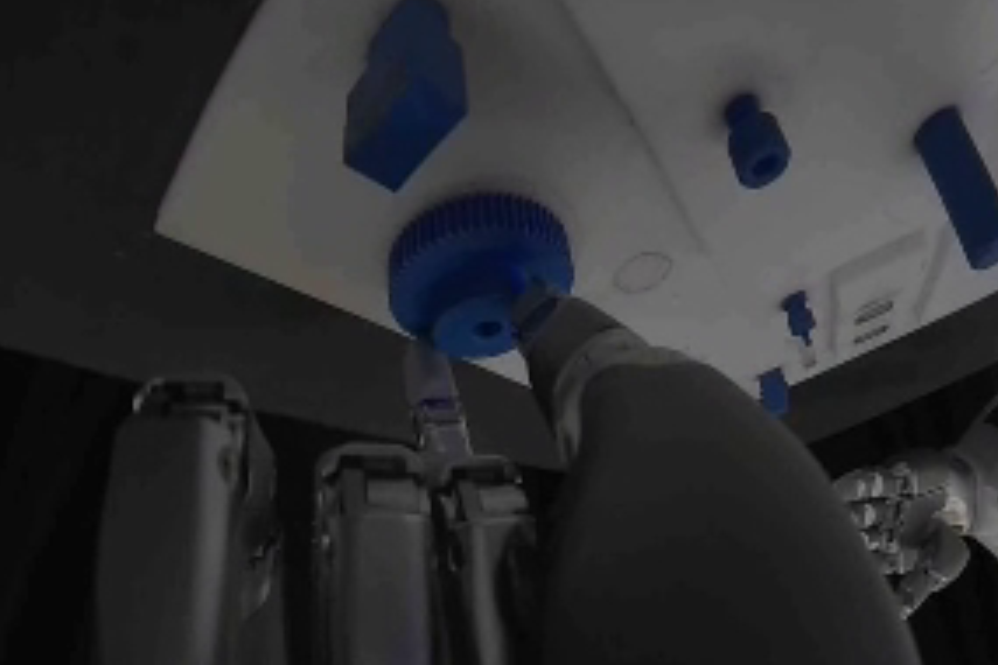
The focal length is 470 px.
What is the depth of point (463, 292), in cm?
13.2
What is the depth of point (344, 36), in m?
0.077
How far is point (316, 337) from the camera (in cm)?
17.2
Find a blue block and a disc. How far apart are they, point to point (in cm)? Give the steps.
Blue block: pixel (404, 92), depth ≈ 6.5 cm
Disc: pixel (467, 260), depth ≈ 12.7 cm
Offset across the image ≈ 0.7 cm
Depth offset = 12.7 - 6.5 = 6.2 cm
Straight-line distance = sqrt(offset across the image^2 + depth offset^2) = sqrt(0.7^2 + 6.2^2) = 6.2 cm
